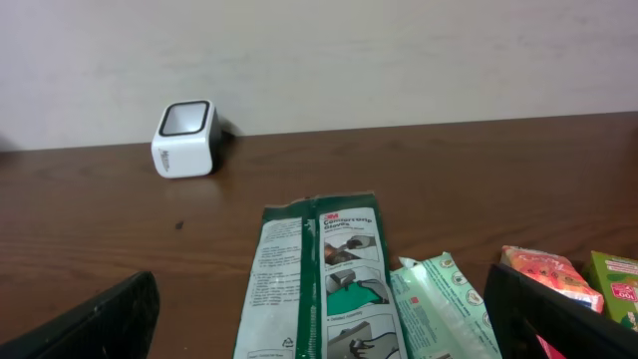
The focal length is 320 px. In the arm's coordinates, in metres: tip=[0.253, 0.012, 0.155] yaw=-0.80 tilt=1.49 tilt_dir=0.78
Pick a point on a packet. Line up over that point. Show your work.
Packet: at (320, 309)
Where the gripper would land: below the picture
Gap right in the picture ~ -0.012 m
Gap up in the picture ~ 0.112 m
Picture right, in the arm's axes = (cos(yaw), sin(yaw)) = (cos(-0.80), sin(-0.80)) = (0.697, -0.717)
Picture up, in the arm's axes = (-sin(yaw), cos(yaw)) = (0.717, 0.697)
Move = gap right * picture right + gap up * picture up = -0.012 * (0.697, -0.717) + 0.112 * (0.717, 0.697) = (0.072, 0.087) m
Goal = tip + move = (0.253, 0.012) + (0.072, 0.087) = (0.325, 0.099) m
Length of the move = sqrt(0.072**2 + 0.087**2) = 0.113 m
Lined up already (within 0.02 m)? 0.113 >= 0.02, so no
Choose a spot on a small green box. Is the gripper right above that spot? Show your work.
Small green box: at (612, 270)
Where the gripper would land: below the picture
Gap right in the picture ~ 0.215 m
Gap up in the picture ~ 0.115 m
Picture right, in the arm's axes = (cos(yaw), sin(yaw)) = (cos(-0.80), sin(-0.80)) = (0.697, -0.717)
Picture up, in the arm's axes = (-sin(yaw), cos(yaw)) = (0.717, 0.697)
Move = gap right * picture right + gap up * picture up = 0.215 * (0.697, -0.717) + 0.115 * (0.717, 0.697) = (0.232, -0.074) m
Goal = tip + move = (0.253, 0.012) + (0.232, -0.074) = (0.485, -0.062) m
Length of the move = sqrt(0.232**2 + (-0.074)**2) = 0.244 m
Lined up (within 0.02 m)? 0.244 >= 0.02, so no
